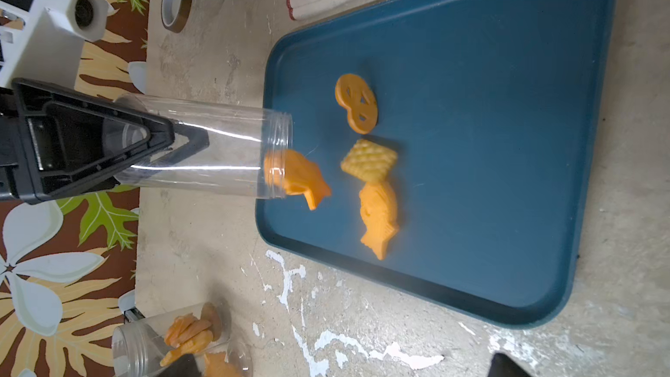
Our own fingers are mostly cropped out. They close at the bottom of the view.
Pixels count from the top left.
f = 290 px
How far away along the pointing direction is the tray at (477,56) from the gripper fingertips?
Depth-wise, along the approach, the tray lies in front of the fingers by 170 millimetres.

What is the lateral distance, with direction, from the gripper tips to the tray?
The lateral offset of the tray from the gripper fingertips is 96 millimetres to the right.

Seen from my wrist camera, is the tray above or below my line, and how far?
For the arm to point straight at the tray, its up/down shift in the gripper's own frame is 83 millimetres up.

